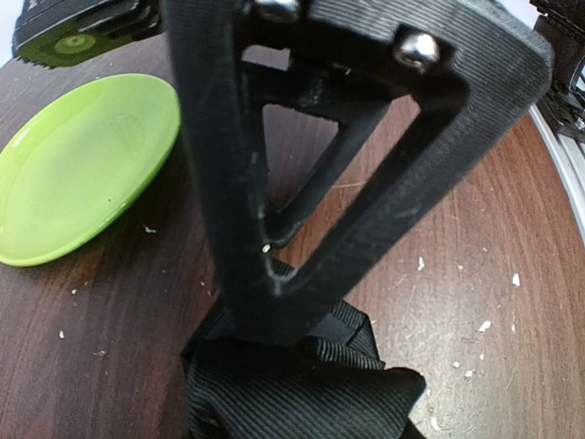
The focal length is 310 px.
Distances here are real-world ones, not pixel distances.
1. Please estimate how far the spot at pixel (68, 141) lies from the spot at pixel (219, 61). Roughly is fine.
It comes to 0.20 m.
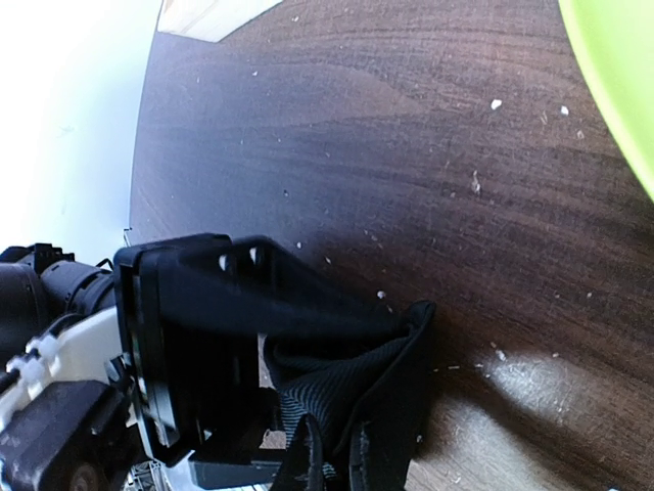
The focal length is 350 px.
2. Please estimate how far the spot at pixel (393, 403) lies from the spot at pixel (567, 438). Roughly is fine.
It comes to 0.05 m.
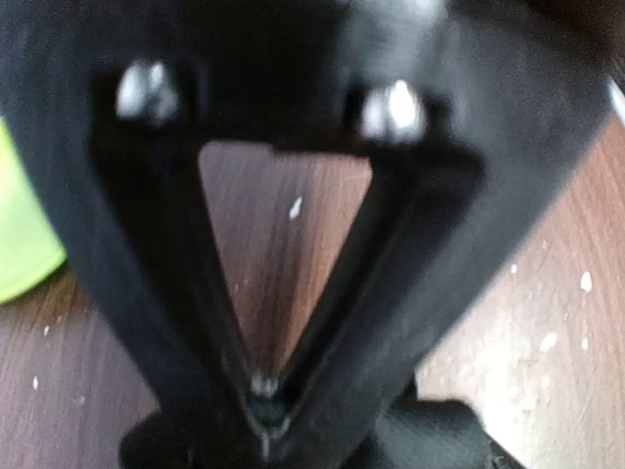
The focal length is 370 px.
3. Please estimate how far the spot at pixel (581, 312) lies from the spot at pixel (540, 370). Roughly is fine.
It comes to 0.03 m.
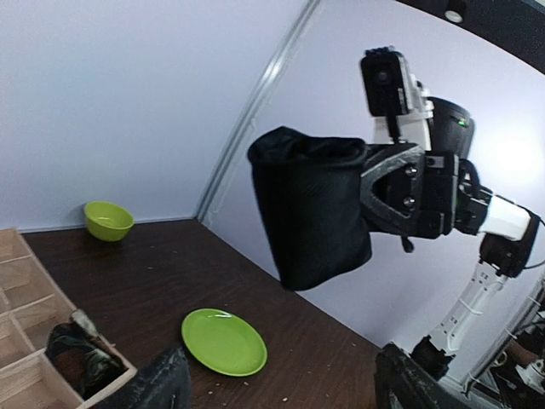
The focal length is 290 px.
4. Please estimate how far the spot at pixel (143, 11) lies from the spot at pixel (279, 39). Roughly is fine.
It comes to 0.50 m.
